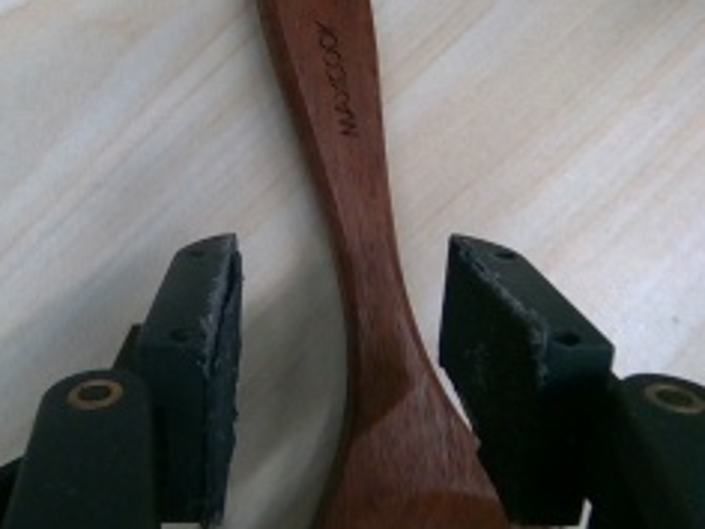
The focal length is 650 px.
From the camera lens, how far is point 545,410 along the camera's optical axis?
77 mm

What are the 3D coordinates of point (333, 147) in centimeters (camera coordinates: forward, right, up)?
(13.0, -0.4, 2.3)

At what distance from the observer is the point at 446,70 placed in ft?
0.49

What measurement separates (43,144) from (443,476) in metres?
0.10

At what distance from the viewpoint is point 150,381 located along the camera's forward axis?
7.1 centimetres

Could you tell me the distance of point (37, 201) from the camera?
0.13m

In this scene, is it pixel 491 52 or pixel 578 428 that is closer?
pixel 578 428

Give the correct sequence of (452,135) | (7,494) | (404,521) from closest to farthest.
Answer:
(7,494) → (404,521) → (452,135)

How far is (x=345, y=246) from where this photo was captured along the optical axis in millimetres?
127

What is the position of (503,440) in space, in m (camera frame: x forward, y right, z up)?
(0.085, 0.019, -0.022)

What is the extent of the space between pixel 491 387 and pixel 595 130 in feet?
0.29

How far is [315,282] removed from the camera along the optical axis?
0.446 ft

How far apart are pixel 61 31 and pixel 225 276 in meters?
0.08

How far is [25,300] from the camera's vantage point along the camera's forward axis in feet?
0.41

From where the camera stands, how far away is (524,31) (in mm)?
155

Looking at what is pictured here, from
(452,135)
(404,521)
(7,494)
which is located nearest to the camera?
(7,494)

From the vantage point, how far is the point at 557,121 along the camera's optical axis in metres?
0.15

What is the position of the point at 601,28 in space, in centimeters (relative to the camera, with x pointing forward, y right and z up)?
(15.9, 5.9, 5.6)

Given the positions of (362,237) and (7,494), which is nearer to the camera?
(7,494)

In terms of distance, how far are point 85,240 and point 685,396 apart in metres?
0.11

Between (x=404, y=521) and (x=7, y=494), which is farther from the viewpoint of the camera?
(x=404, y=521)

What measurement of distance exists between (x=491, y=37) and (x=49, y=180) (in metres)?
0.10
